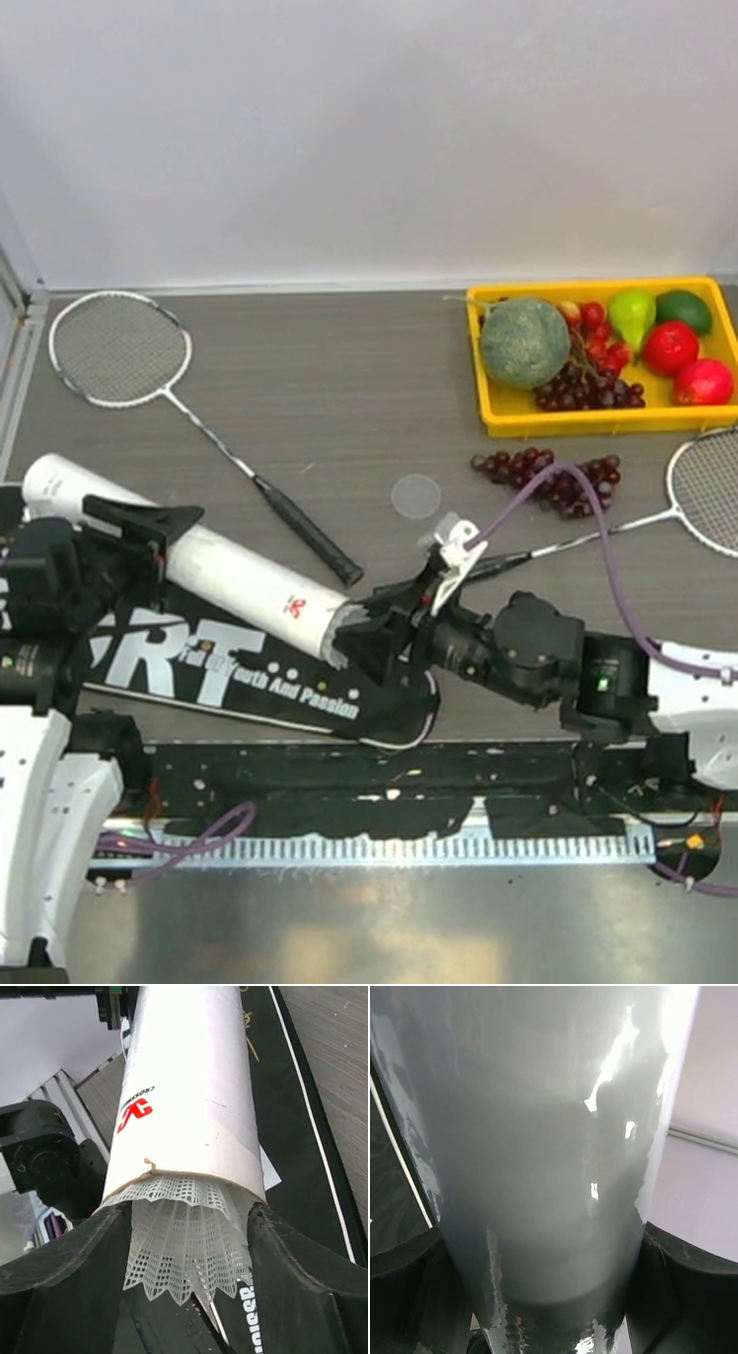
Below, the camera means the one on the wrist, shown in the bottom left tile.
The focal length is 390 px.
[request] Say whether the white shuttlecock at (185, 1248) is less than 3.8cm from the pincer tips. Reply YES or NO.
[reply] YES
